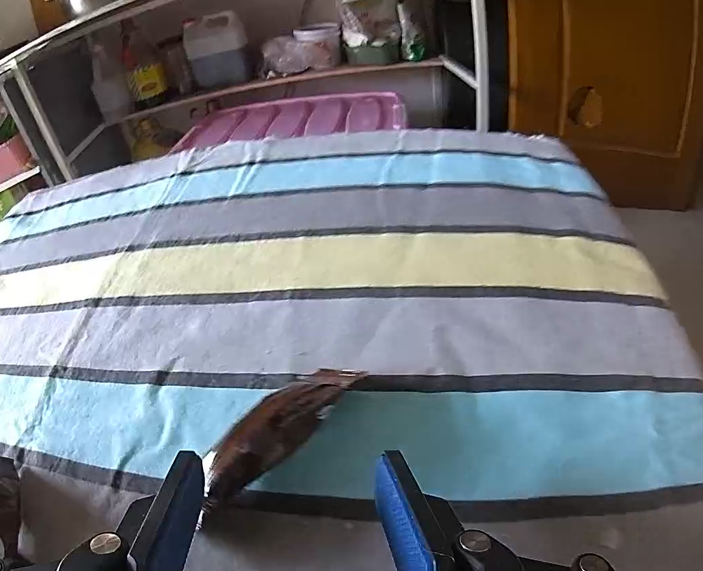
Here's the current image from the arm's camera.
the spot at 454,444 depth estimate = 0.141 m.
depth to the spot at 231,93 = 1.067 m.
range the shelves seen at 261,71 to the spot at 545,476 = 1.166 m.
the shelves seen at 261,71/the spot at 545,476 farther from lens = The shelves seen at 261,71.
